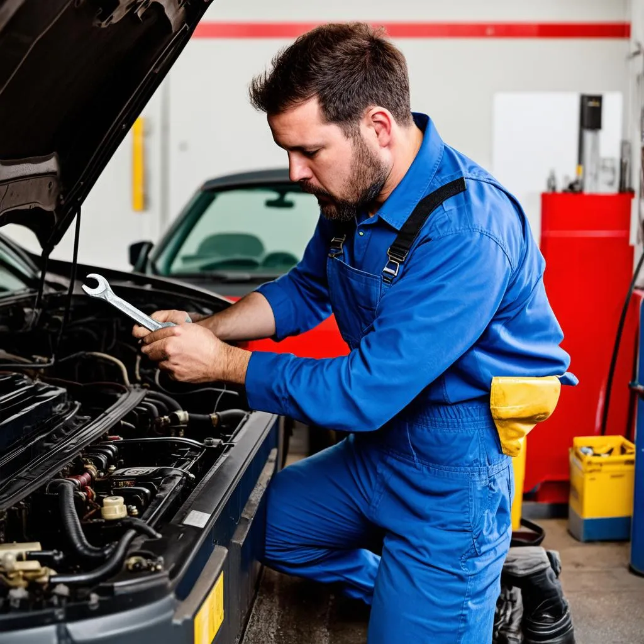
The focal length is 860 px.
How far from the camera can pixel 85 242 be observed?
25.1ft

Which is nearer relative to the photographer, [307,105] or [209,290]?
[307,105]

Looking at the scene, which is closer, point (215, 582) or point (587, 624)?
point (215, 582)

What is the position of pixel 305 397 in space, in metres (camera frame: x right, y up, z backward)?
(-0.04, -0.16, -1.87)

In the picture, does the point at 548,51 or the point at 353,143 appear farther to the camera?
the point at 548,51

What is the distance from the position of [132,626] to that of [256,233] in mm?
2989

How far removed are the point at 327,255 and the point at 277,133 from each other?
18.3 inches

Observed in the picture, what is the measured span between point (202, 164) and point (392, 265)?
5.74 meters

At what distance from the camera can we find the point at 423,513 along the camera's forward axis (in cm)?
206

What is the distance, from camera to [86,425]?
218 cm

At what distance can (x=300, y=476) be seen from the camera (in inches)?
95.5

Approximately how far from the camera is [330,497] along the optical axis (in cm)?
233

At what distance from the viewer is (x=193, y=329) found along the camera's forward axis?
194cm

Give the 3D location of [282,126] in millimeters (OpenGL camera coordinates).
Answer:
(-89, 440, -1940)

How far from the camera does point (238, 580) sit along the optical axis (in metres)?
1.93

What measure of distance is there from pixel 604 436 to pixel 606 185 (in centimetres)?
129

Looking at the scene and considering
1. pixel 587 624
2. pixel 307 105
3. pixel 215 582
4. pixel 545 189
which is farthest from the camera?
pixel 545 189

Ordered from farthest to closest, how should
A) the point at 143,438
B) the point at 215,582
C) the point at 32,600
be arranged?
the point at 143,438 → the point at 215,582 → the point at 32,600

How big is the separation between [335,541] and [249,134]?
18.1ft

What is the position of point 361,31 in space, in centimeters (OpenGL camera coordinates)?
(9, 67, -199)

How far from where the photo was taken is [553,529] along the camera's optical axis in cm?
367

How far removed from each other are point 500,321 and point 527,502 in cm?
205

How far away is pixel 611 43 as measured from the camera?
7312mm
